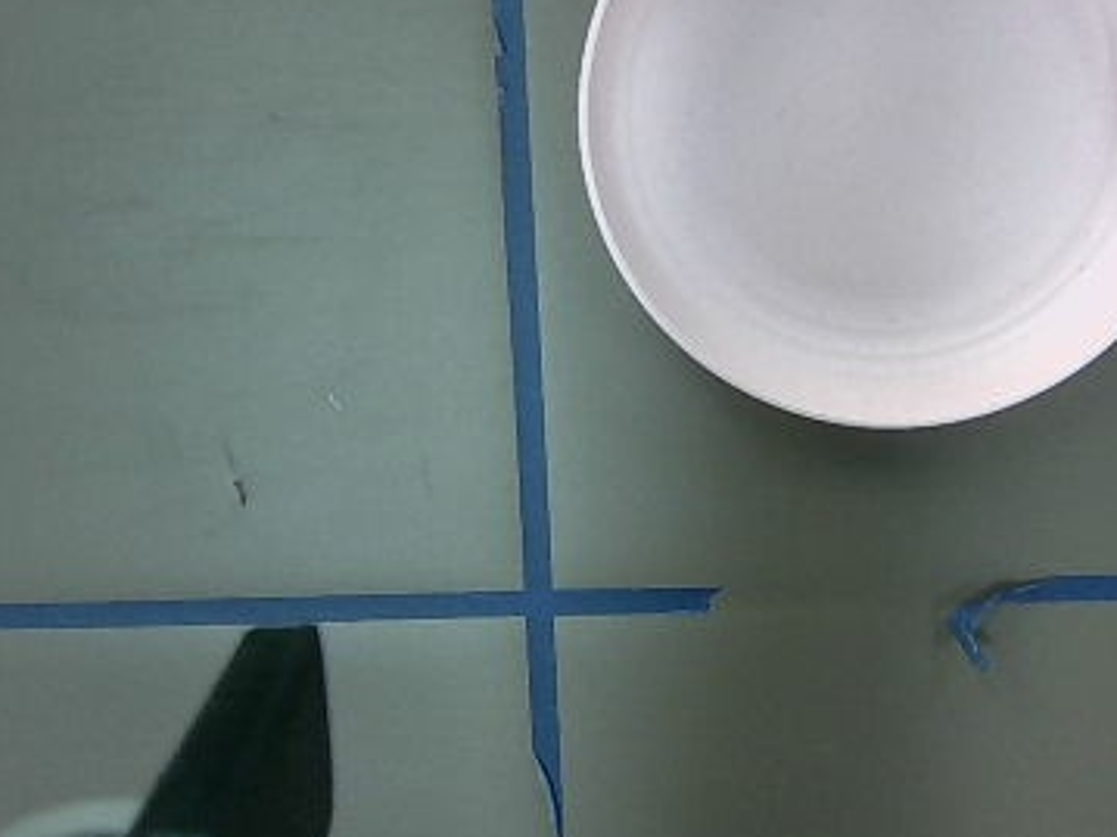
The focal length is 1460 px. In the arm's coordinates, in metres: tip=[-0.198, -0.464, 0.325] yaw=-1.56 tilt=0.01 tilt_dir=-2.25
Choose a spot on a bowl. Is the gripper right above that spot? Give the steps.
Bowl: at (903, 94)
Spot straight below the gripper: (710, 221)
Offset right in the image ≈ 0.062 m
Offset up in the image ≈ 0.039 m
Image right, in the arm's axes = (cos(yaw), sin(yaw)) = (cos(-1.56), sin(-1.56)) = (0.011, -1.000)
Image up, in the arm's axes = (-sin(yaw), cos(yaw)) = (1.000, 0.011)
Move = offset right × image right + offset up × image up = 0.062 × (0.011, -1.000) + 0.039 × (1.000, 0.011) = (0.040, -0.062) m
Goal = tip + move = (-0.198, -0.464) + (0.040, -0.062) = (-0.158, -0.526) m
Length of the move = √(0.040² + (-0.062)²) = 0.074 m
Lined up (within 0.02 m)? 0.074 ≥ 0.02, so no
